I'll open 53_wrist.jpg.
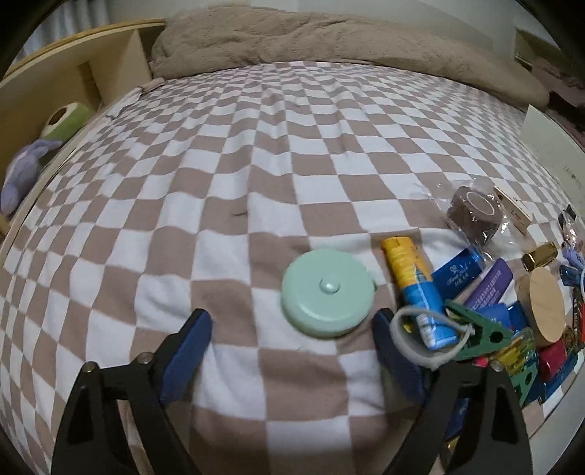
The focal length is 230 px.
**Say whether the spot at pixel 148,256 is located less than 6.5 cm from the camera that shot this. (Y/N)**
N

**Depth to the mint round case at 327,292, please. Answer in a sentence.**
Its depth is about 10.9 cm.

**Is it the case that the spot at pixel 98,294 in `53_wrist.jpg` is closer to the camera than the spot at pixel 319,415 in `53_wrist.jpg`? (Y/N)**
N

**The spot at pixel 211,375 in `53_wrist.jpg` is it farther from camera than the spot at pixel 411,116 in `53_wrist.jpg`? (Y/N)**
N

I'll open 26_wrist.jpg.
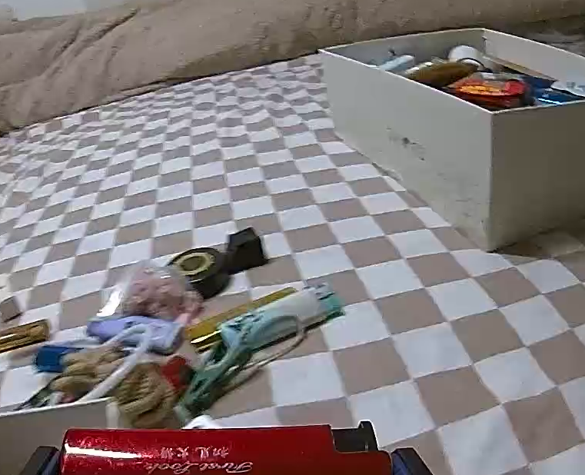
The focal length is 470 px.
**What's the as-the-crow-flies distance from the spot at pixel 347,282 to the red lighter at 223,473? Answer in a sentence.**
That's roughly 25.5 cm.

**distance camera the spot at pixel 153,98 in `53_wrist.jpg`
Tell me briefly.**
Roughly 39.9 cm.

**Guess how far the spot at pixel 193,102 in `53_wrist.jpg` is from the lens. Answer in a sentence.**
That's 33.2 cm.

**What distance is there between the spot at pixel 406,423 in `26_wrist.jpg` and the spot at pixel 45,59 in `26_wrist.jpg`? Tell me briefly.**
Approximately 110.4 cm.

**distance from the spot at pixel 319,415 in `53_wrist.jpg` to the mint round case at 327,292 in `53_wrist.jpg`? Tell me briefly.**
Close to 6.1 cm.

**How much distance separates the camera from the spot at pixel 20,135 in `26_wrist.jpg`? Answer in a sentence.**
The spot at pixel 20,135 in `26_wrist.jpg` sits about 89.3 cm away.

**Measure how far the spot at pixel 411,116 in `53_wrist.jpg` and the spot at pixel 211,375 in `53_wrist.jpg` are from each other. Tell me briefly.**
Best guess: 41.5 cm.

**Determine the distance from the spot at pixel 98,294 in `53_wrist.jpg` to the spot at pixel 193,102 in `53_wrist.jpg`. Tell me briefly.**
Looks like 38.6 cm.

